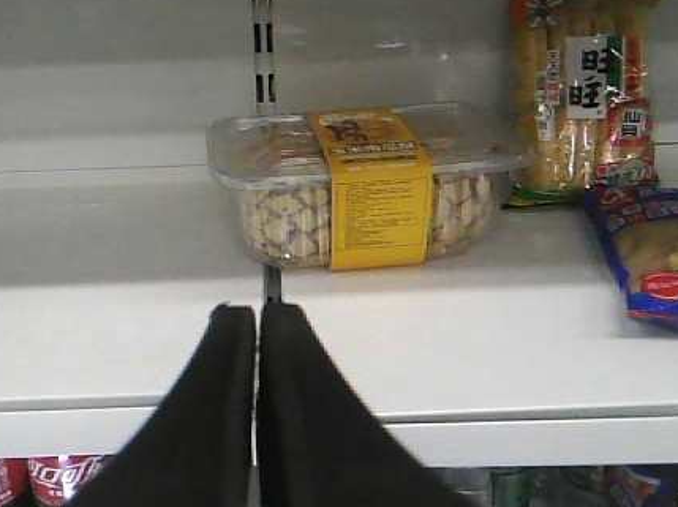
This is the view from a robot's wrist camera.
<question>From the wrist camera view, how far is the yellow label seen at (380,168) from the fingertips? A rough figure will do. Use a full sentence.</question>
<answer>Distance from the claw tips to the yellow label seen at (380,168) is estimated at 44 centimeters.</answer>
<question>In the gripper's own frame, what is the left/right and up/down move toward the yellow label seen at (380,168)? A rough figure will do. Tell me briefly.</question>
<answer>You'd move 9 centimeters to the right and 13 centimeters down.</answer>
